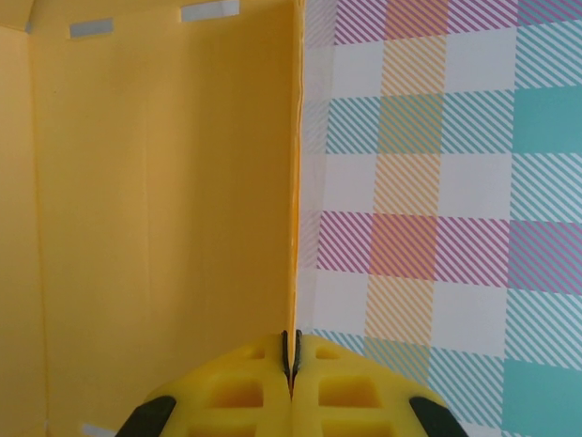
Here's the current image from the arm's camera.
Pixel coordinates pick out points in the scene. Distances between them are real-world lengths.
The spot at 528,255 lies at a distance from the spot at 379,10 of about 41.1 centimetres.
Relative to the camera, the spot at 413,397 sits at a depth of 6.2 centimetres.
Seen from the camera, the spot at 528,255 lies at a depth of 47.1 centimetres.
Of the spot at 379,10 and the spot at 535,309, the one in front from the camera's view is the spot at 535,309.
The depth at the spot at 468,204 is 49.8 centimetres.
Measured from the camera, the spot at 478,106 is 50.6 centimetres away.
